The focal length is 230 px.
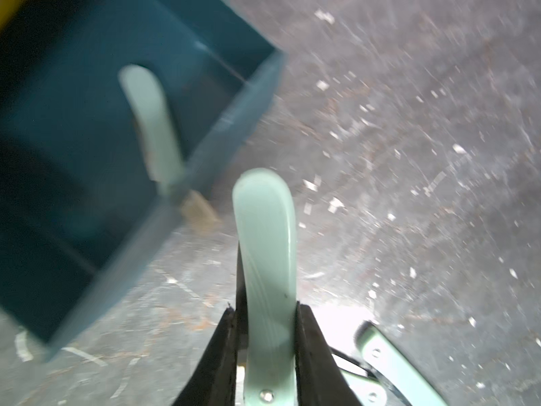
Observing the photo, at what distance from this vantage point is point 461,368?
0.188m

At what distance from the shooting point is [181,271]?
0.175 m

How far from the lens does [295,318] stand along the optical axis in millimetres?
91

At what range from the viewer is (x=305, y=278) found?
0.590ft

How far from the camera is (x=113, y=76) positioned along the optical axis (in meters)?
0.164

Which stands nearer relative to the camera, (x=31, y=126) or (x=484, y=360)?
(x=31, y=126)

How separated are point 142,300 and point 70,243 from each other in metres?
0.066

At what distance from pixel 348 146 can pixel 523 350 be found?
8.26 inches

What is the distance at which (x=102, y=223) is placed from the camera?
168 mm

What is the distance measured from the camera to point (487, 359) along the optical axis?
18.9cm

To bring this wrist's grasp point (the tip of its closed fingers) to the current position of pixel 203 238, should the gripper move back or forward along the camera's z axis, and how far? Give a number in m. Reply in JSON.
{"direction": "forward", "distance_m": 0.078}

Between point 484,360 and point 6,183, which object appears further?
point 484,360

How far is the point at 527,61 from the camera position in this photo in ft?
0.610

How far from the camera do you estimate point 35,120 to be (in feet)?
0.531

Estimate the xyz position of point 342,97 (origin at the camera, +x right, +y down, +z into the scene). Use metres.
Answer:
(0.057, -0.079, 0.178)

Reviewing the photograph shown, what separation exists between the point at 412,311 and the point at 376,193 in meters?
0.093

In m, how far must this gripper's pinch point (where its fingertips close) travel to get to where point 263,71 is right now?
0.107

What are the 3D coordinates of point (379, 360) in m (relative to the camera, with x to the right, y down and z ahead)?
(0.082, 0.111, 0.177)

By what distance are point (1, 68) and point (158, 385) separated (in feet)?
0.811

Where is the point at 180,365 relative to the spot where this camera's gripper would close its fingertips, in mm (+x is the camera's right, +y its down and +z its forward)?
(-67, 69, 79)

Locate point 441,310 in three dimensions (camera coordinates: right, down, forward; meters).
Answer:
(0.136, 0.080, 0.186)

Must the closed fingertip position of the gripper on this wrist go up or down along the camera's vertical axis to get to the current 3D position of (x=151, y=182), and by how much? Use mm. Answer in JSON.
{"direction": "up", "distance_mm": 62}

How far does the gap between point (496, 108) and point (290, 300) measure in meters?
0.230

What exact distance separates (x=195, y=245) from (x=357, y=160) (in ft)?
0.464

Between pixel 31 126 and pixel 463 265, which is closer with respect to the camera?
pixel 31 126
